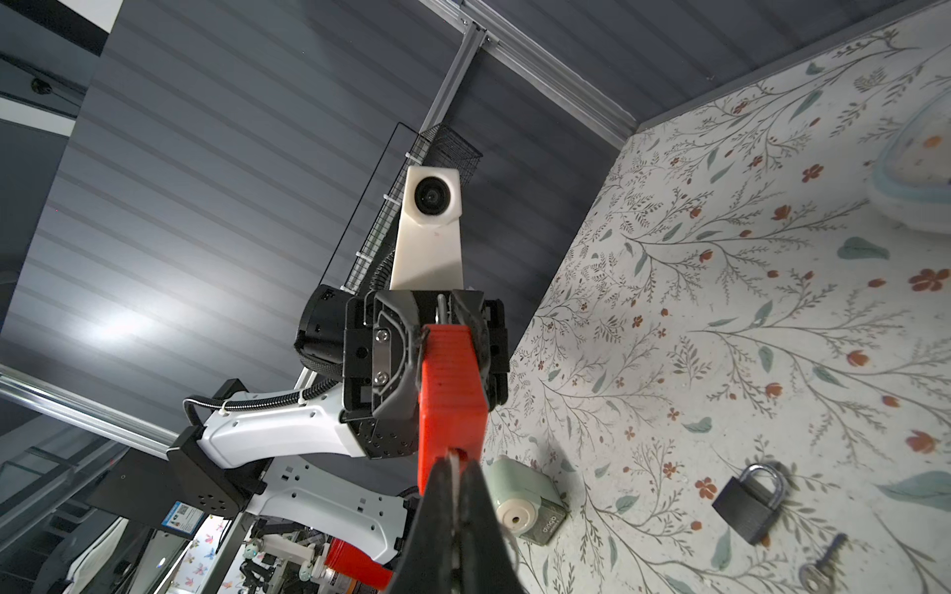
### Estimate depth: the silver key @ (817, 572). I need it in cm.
20.6 cm

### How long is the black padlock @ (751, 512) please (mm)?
51 mm

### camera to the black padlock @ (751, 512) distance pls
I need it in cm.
23.8 cm

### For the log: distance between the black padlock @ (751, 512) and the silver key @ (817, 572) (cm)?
3.7 cm

